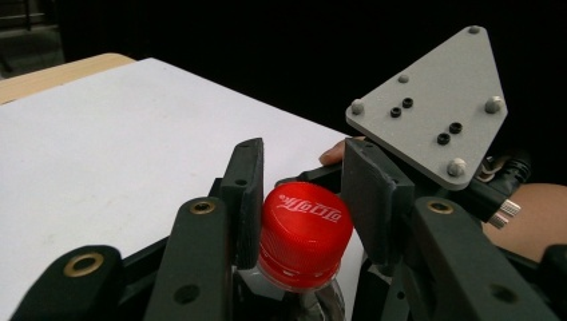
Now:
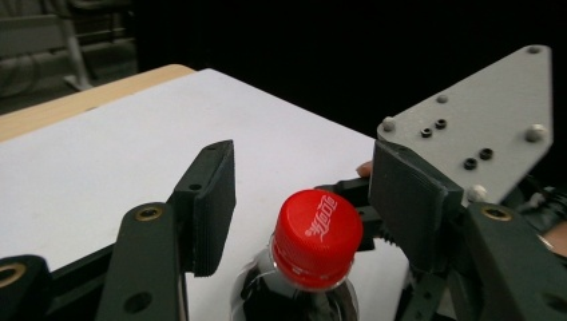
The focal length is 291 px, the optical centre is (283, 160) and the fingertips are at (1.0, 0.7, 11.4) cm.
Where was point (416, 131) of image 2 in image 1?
[385, 112]
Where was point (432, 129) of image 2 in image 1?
[400, 108]
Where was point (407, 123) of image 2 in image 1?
[375, 104]
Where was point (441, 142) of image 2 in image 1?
[412, 120]
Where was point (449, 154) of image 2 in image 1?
[422, 131]
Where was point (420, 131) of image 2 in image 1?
[389, 111]
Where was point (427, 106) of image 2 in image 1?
[390, 86]
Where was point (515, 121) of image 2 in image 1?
[473, 95]
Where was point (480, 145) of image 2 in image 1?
[448, 120]
